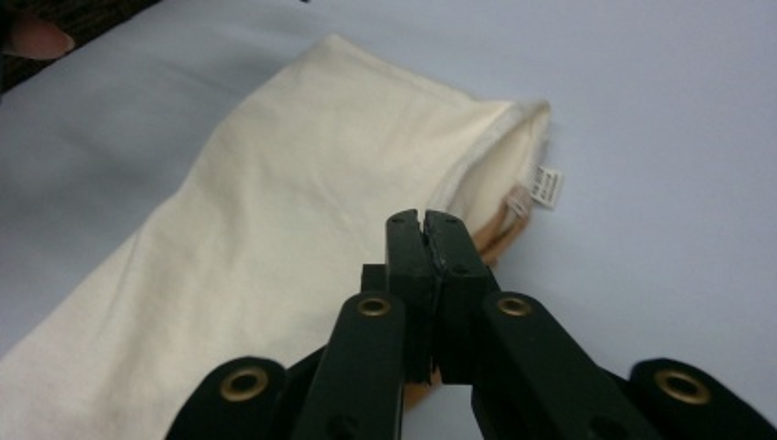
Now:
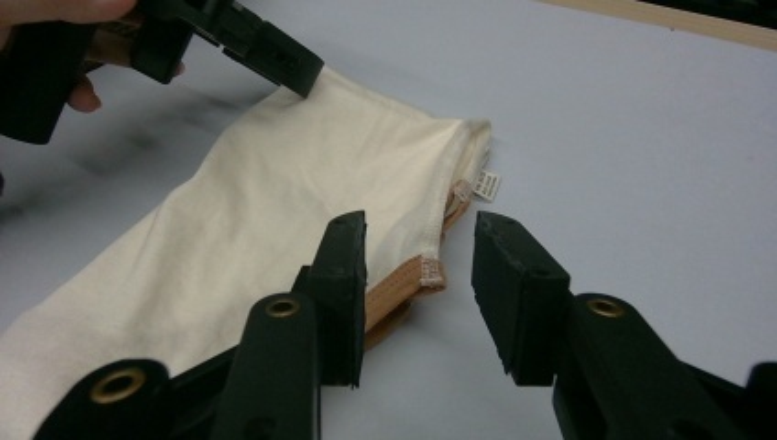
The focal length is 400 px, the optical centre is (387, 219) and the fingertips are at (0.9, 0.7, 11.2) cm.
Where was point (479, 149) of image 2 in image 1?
[535, 139]
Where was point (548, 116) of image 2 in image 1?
[621, 92]
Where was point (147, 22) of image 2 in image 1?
out of view
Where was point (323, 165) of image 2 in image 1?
[338, 165]
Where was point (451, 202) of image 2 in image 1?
[505, 216]
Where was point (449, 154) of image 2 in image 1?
[497, 147]
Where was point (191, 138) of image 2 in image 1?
[174, 137]
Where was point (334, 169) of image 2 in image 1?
[352, 169]
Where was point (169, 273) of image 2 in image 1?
[151, 319]
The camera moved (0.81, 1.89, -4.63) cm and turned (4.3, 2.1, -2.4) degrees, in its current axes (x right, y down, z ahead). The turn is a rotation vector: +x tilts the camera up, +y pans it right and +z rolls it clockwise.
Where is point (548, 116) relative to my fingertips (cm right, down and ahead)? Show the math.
Same point in image 1: (621, 92)
Lens distortion: small
Without the rotation = (621, 92) rotated by (-4.3, -2.1, 2.4) degrees = (602, 136)
Shift in x = 602 - 548 = 54 px
Pixels from centre = 602 - 387 = 215 px
Depth = (focal length × move right - pixels from centre × move ahead) / shift = (400 × 0.81 - 215 × (-4.63)) / 54 = (324 - (-995.45)) / 54 = 1319.45 / 54 = 24.4 cm
Right of the camera = (x - centre x) × depth / focal length = (548 - 387) × 24.4 / 400 = 9.8 cm
Down from the camera = (y - centre y) × depth / focal length = (116 - 219) × 24.4 / 400 = -6.3 cm
Offset = (right, down, depth) - fingertips = (9.8, -6.3, 24.4) - (0.9, 0.7, 11.2) = (8.9, -7.0, 13.2) cm
Between the fingers? no
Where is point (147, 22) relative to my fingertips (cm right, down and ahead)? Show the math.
Same point in image 1: out of view, so can't triangulate
Estimated depth ≈ 19.4 cm
Right of the camera ≈ -11.8 cm
Down from the camera ≈ -9.6 cm
Offset = (right, down, depth) - fingertips = (-11.8, -9.6, 19.4) - (0.9, 0.7, 11.2) = (-12.7, -10.3, 8.2) cm
Between the fingers? no
